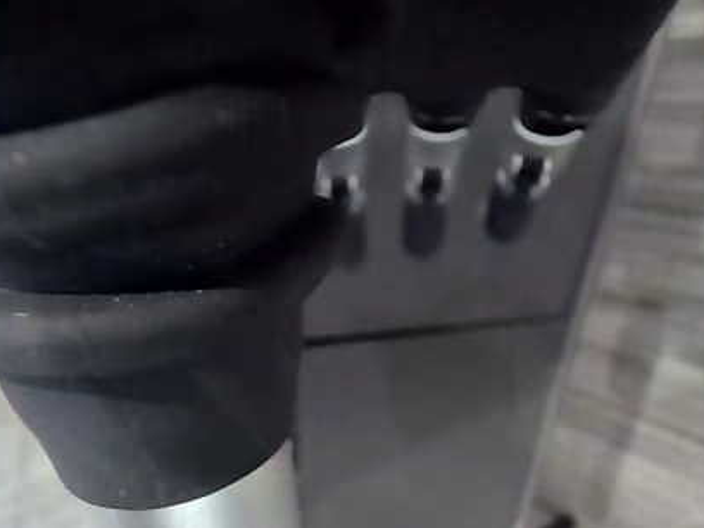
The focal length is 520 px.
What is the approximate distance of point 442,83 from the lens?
8.1 centimetres

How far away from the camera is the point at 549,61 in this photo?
77mm

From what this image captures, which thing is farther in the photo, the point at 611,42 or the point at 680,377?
the point at 680,377

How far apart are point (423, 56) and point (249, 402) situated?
5.5cm

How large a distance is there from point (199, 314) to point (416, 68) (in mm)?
47

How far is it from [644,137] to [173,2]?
25.87 inches

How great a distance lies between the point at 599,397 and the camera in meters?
0.635

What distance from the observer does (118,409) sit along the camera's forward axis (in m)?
0.066

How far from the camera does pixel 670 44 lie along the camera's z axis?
22.17 inches

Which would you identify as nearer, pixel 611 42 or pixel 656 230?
pixel 611 42

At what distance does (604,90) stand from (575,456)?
2.288ft

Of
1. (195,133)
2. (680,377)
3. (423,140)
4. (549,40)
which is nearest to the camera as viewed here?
(195,133)

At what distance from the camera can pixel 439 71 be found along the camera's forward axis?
3.09 inches

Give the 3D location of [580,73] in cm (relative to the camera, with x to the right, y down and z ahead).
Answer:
(3.5, -2.9, 8.0)

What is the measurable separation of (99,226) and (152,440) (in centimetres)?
3.2

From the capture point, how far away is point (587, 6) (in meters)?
0.069

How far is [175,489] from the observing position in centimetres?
7.4

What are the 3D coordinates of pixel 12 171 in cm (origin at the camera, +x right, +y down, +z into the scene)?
(-3.0, -0.8, 4.9)

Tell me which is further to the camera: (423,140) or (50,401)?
(423,140)

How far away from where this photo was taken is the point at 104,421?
0.067 m

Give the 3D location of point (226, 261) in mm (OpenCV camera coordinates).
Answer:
(-15, 0, 62)

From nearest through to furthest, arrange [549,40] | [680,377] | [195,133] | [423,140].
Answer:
[195,133] → [549,40] → [423,140] → [680,377]
